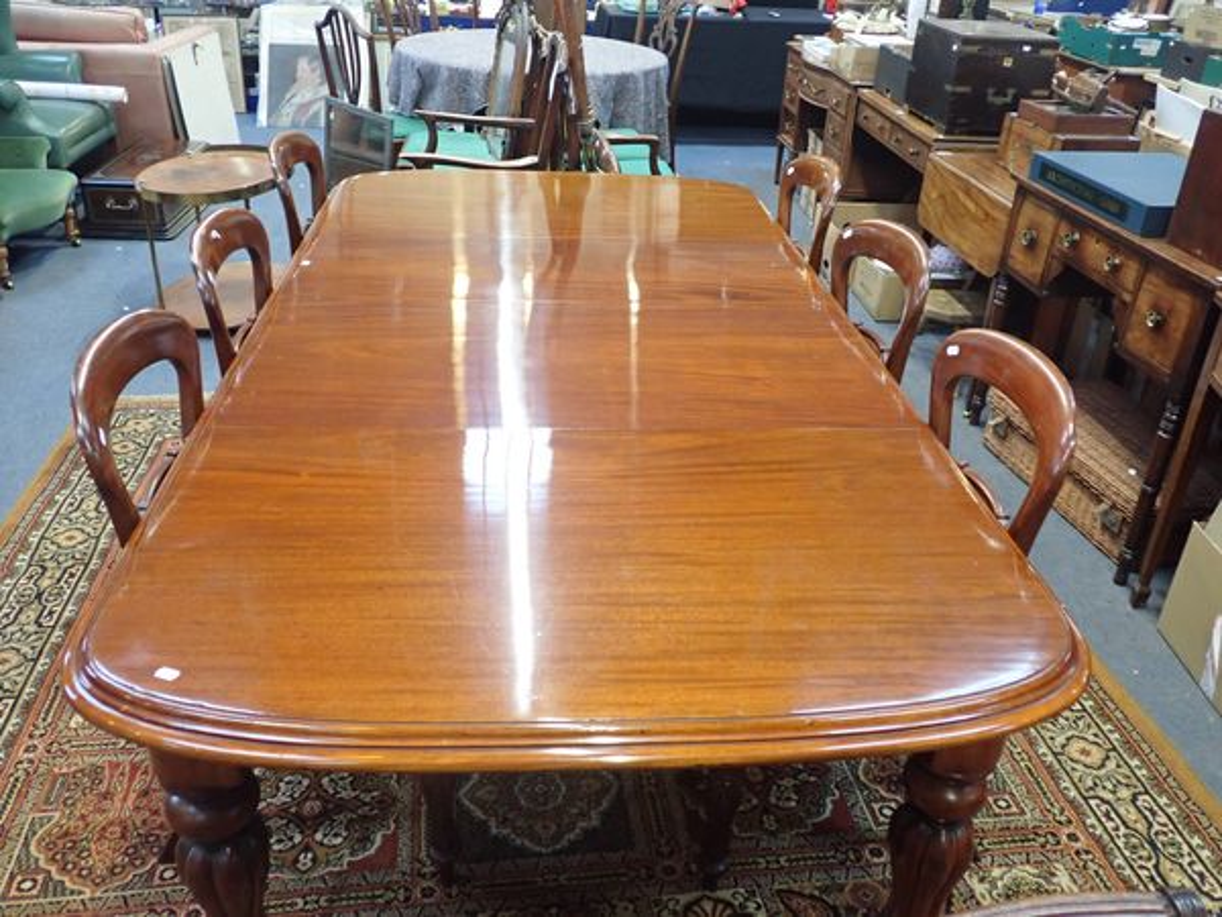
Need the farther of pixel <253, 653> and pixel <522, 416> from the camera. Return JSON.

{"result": "pixel <522, 416>"}

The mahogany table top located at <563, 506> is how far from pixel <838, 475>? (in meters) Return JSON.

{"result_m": 0.45}

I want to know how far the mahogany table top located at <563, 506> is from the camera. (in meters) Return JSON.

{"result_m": 2.38}

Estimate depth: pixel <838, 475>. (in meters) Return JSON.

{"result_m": 2.45}

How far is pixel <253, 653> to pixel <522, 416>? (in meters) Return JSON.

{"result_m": 0.64}

